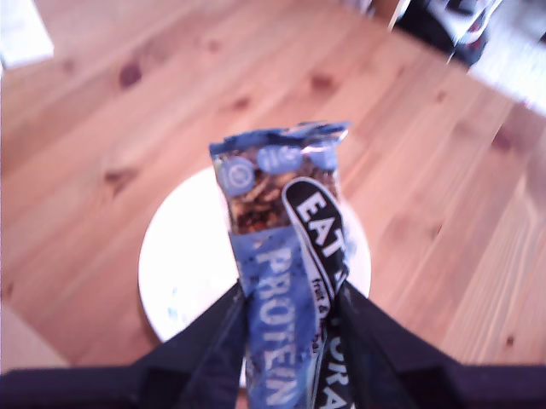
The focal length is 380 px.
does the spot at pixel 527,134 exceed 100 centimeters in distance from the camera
No
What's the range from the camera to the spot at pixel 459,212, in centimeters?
Estimated at 41.6 centimeters.
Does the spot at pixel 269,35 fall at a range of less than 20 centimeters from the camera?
No
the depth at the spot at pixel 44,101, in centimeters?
The camera is 43.0 centimeters from the spot at pixel 44,101.
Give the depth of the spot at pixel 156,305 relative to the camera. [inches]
Maybe 12.0 inches.
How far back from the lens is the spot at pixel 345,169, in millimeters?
Roughly 428 millimeters from the viewpoint.
